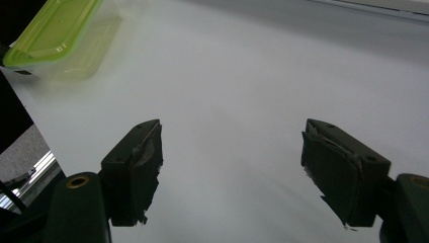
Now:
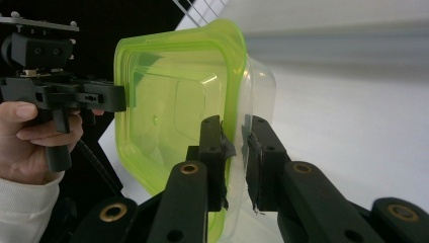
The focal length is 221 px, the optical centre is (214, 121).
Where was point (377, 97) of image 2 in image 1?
[308, 54]
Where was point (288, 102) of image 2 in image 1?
[234, 47]
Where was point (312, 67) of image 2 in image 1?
[261, 21]
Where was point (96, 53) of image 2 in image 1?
out of view
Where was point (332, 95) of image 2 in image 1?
[273, 47]
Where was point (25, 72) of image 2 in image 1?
out of view
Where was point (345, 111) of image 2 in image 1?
[281, 61]
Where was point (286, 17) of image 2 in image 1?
out of view
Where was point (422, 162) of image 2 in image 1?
[328, 105]
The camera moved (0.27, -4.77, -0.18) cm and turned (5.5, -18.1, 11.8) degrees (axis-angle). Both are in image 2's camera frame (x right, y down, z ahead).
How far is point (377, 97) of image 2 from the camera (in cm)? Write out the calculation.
Same point in image 1: (308, 54)
Lens distortion: small
Corrected for the turn = (308, 54) rotated by (-5.5, 18.1, -11.8) degrees = (383, 37)
Disparity in y = 37 - 97 = -60 px
Pixels from centre = 37 - 121 = -84 px
Depth = (focal length * move down - pixels from centre * move ahead) / disparity = (221 * (-4.77) - (-84) * (-0.18)) / (-60) = (-1054.17 - 15.12) / (-60) = -1069.29 / (-60) = 17.8 cm
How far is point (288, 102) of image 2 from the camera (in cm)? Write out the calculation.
Same point in image 1: (234, 47)
Lens distortion: small
Corrected for the turn = (234, 47) rotated by (-5.5, 18.1, -11.8) degrees = (292, 56)
Disparity in y = 56 - 102 = -46 px
Pixels from centre = 56 - 121 = -65 px
Depth = (focal length * move down - pixels from centre * move ahead) / disparity = (221 * (-4.77) - (-65) * (-0.18)) / (-46) = (-1054.17 - 11.7) / (-46) = -1065.87 / (-46) = 23.2 cm
